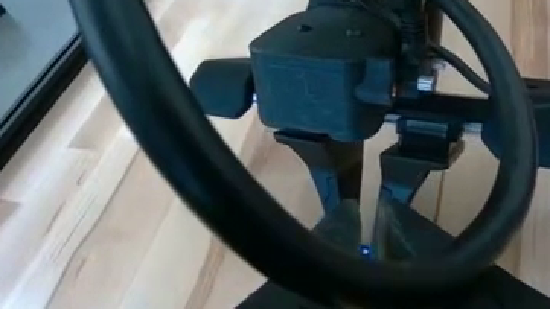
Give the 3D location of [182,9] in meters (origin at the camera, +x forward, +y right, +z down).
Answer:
(0.508, -0.094, -0.148)

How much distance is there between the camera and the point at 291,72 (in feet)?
0.555

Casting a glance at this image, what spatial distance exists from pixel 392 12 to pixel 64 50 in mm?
409

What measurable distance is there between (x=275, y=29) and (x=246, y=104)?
0.222 ft

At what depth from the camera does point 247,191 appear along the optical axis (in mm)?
56

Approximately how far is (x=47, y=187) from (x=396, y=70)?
1.062 feet

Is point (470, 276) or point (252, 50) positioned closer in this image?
point (470, 276)

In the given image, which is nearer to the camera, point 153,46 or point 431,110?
point 153,46

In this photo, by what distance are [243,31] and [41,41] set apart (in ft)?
8.353

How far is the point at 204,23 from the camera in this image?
1.563ft

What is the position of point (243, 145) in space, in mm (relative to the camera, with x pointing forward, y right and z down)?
(356, -22, -7)

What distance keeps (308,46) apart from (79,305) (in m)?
0.235

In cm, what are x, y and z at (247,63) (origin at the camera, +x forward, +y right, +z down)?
(25.5, -1.4, -4.7)

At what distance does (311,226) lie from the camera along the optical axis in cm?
29.5

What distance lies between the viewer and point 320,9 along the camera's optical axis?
19.7 centimetres

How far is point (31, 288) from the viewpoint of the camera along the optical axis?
1.118ft

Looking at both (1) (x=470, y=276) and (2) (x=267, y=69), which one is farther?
(2) (x=267, y=69)

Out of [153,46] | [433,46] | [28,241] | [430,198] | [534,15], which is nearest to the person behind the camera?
[153,46]

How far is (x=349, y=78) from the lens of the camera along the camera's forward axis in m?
0.160

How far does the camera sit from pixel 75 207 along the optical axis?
0.375m

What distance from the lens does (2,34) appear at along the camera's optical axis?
287.5cm

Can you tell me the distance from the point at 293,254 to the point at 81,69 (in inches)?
19.15

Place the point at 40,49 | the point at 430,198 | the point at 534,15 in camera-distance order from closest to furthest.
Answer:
the point at 430,198 < the point at 534,15 < the point at 40,49
